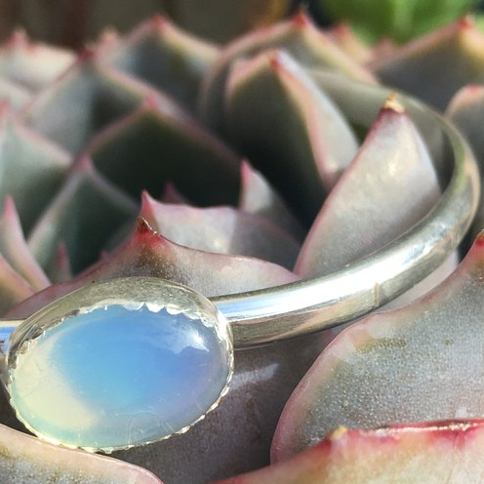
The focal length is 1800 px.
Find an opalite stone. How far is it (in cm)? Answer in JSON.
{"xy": [118, 364], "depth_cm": 15.4}
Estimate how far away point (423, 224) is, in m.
0.162
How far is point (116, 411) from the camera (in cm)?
15.2
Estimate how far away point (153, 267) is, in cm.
15.4
